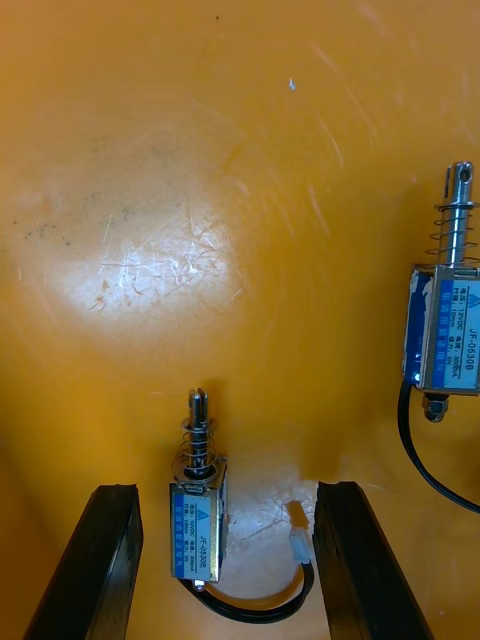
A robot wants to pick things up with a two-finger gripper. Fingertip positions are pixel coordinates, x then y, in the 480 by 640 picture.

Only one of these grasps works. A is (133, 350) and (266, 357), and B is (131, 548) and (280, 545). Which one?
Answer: B

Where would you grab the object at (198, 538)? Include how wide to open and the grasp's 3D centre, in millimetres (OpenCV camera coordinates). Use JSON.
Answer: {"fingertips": [[139, 467], [264, 473]], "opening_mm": 37, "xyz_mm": [-9, 47, 114]}

